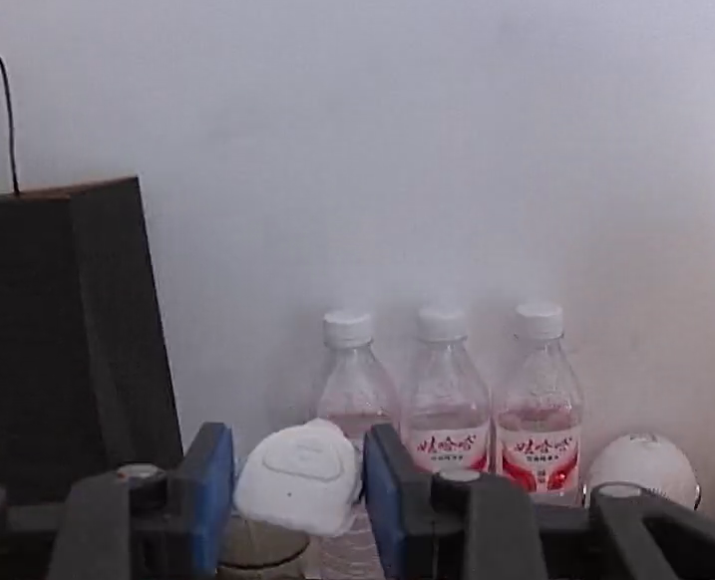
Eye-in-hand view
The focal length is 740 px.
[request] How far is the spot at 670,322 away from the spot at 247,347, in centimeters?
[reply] 30.8
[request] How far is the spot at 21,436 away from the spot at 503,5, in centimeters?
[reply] 43.2
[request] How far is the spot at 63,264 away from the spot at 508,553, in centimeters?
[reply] 39.2
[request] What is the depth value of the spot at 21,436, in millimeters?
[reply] 454
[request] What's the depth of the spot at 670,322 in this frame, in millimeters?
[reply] 497
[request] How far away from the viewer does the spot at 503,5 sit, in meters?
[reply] 0.461
